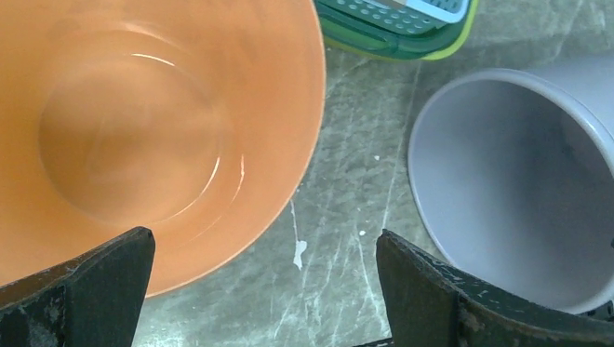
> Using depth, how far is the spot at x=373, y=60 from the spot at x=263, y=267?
~29 cm
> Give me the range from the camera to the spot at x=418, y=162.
~51 cm
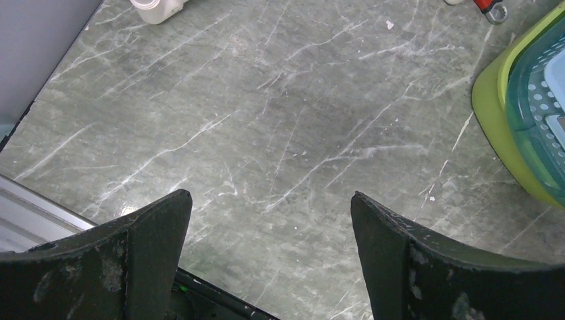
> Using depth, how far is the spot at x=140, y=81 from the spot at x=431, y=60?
~40 cm
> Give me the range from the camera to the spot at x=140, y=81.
~36 cm
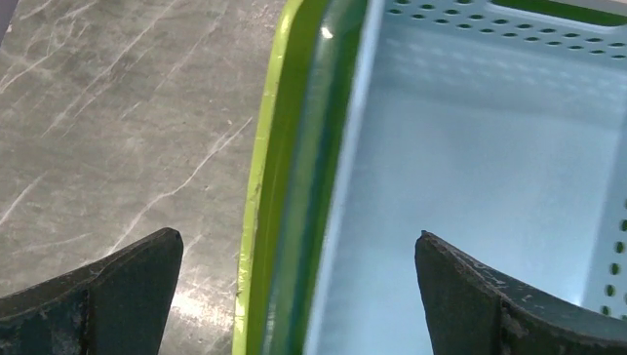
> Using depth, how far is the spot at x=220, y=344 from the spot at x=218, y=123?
~17 cm
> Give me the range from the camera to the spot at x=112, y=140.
~32 cm
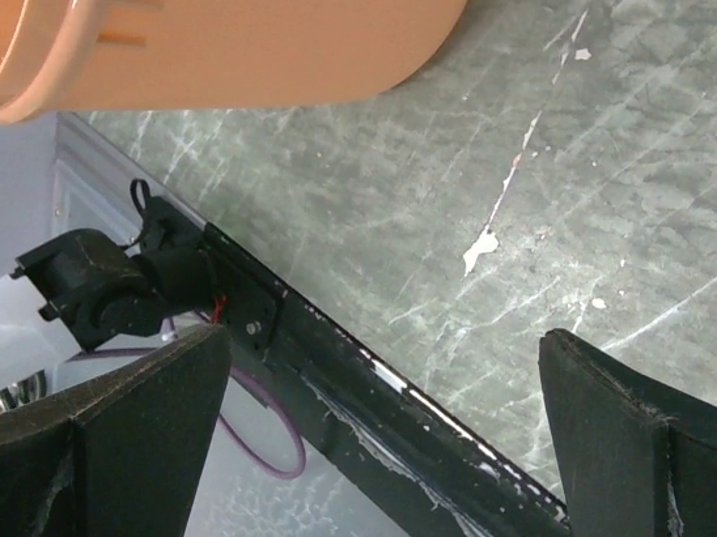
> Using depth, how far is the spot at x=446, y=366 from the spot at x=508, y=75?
~20 cm
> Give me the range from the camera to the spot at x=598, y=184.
~31 cm
